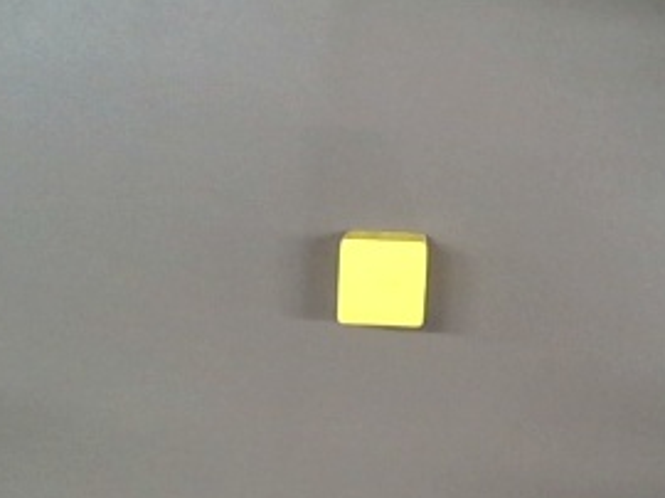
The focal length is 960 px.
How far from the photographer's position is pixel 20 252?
61.4cm

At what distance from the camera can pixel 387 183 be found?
0.588 metres

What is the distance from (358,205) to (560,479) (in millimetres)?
218

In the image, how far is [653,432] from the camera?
591 millimetres

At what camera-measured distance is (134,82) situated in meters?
0.594

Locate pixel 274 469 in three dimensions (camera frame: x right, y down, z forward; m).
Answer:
(-0.036, 0.143, 0.617)

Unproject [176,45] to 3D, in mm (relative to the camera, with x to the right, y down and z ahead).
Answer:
(-93, -123, 589)

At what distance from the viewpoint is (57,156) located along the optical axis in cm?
60.4

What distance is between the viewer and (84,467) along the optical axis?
0.628 metres

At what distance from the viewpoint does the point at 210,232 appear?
1.974 ft

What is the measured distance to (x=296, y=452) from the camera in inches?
24.18

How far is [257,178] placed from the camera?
23.42 inches

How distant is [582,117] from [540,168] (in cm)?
4.0

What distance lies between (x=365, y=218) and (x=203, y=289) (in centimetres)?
11.2

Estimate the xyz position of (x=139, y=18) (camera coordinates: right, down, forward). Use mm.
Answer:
(-115, -139, 590)
